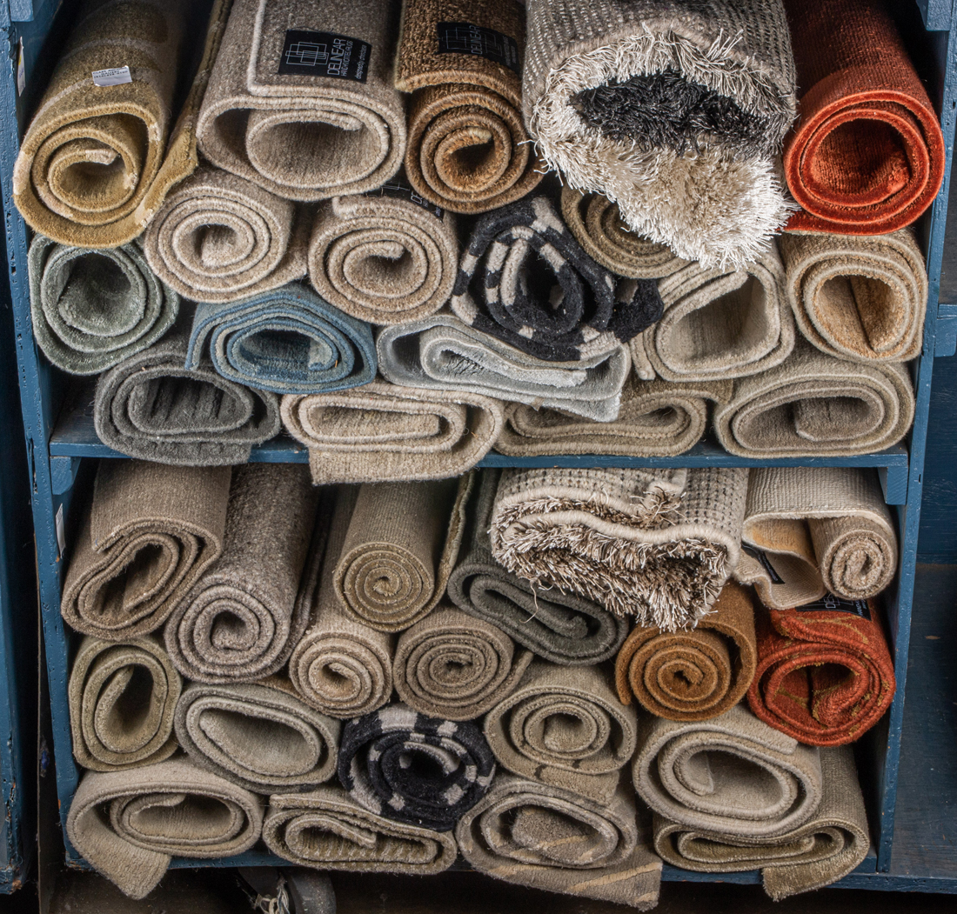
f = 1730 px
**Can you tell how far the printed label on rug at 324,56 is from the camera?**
Roughly 1.30 metres.

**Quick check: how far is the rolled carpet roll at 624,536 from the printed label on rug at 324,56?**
Somewhere around 0.45 metres.

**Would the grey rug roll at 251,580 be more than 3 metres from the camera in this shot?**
nope

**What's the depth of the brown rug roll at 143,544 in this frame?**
Maybe 1.45 metres.

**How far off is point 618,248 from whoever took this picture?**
The depth is 1.32 metres.

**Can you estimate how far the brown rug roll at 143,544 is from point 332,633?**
Close to 0.18 metres.

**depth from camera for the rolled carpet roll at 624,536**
It's about 1.41 metres away.

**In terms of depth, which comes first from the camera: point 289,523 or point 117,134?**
I'd say point 117,134.

